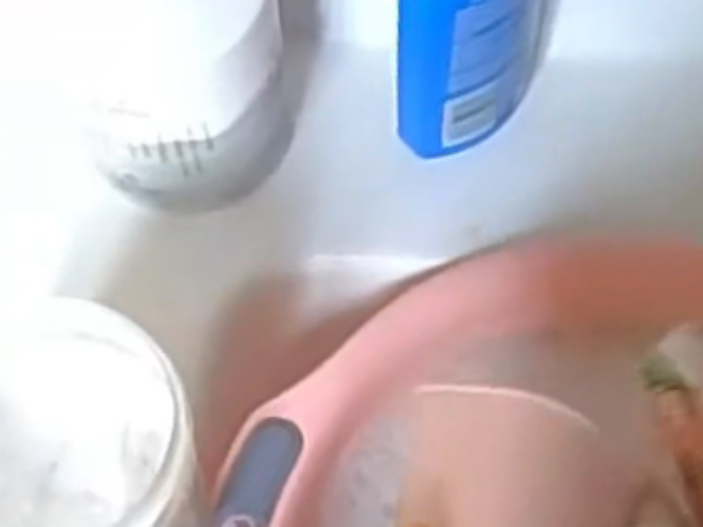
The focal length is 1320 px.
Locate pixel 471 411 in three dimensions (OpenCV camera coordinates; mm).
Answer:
(35, 43, 384)

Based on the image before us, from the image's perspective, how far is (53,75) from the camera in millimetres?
551

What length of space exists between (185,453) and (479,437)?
0.10 meters

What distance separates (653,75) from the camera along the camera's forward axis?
0.57 metres

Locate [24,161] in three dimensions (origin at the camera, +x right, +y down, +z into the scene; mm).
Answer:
(-130, -41, 538)

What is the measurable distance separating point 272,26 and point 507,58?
98 mm

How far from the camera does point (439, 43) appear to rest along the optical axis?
1.554 feet

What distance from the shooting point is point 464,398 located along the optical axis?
0.39 metres

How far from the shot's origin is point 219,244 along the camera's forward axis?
542 mm

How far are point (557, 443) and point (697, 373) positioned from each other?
4.9cm

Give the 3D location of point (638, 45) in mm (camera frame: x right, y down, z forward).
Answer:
(128, -97, 575)

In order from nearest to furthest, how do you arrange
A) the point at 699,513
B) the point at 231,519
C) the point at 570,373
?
the point at 699,513, the point at 231,519, the point at 570,373

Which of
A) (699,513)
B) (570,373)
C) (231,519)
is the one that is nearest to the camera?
(699,513)

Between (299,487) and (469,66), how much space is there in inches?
6.73

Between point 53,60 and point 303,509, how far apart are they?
0.694ft

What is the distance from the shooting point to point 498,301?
0.54 meters

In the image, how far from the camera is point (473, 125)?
537 mm

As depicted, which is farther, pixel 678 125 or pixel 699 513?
pixel 678 125

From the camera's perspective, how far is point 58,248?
528 millimetres

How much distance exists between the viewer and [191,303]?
21.08 inches

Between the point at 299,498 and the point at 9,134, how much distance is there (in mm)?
188
